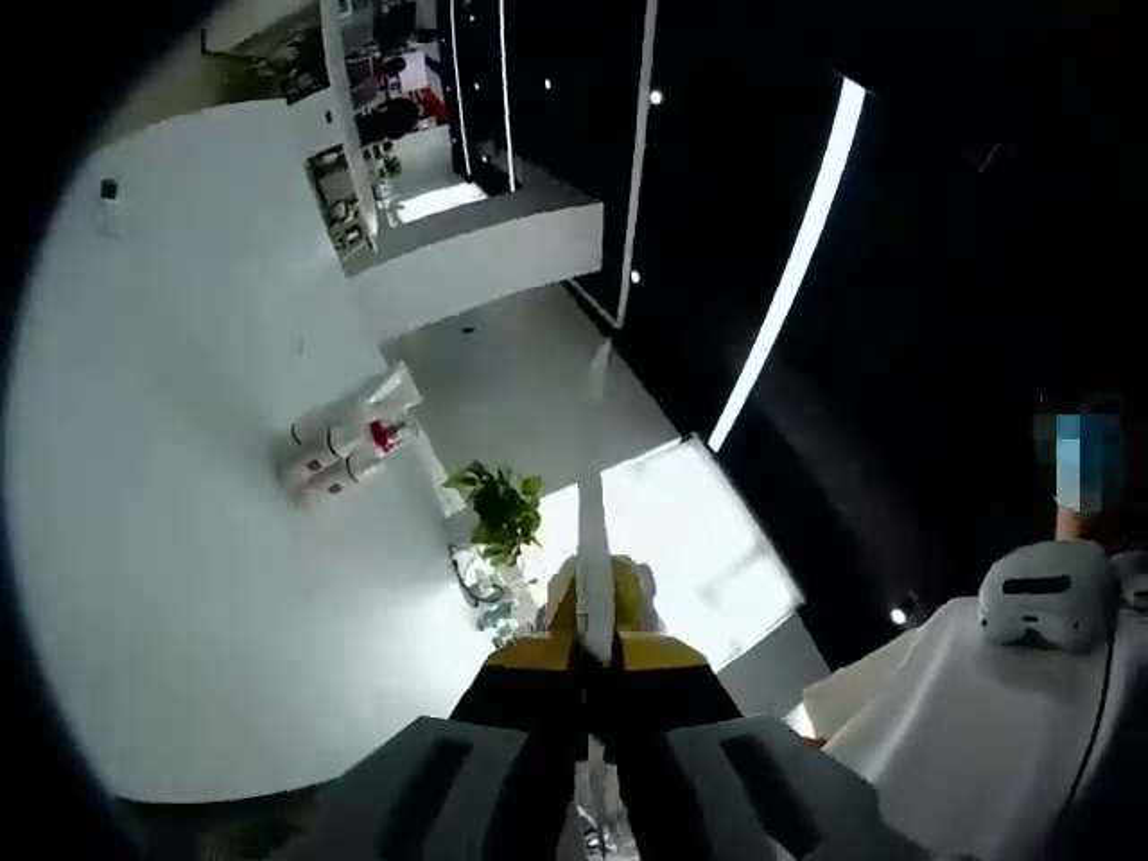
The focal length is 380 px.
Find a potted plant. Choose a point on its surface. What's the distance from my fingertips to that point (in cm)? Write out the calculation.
Where the fingertips would meet: at (584, 599), depth ≈ 12.4 cm
Potted plant: at (504, 501), depth ≈ 126.0 cm
Ahead = object depth − fingertip depth = 126.0 − 12.4 = 113.6 cm
Right of the fingertips ≈ -29.4 cm
Down from the fingertips ≈ 11.4 cm
Distance = √(ahead² + right² + down²) = √(113.6² + (-29.4)² + 11.4²) = 117.9 cm
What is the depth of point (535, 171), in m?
3.478
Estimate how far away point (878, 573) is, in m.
2.135
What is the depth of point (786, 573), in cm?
276.1
